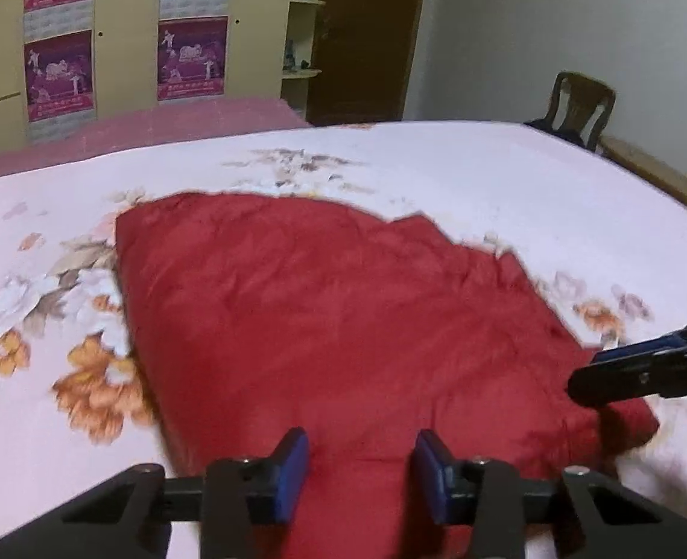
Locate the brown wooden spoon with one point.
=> not in view
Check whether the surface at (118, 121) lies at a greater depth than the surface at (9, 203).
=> yes
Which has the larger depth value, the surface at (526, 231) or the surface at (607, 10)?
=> the surface at (607, 10)
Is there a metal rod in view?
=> no
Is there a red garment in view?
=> yes
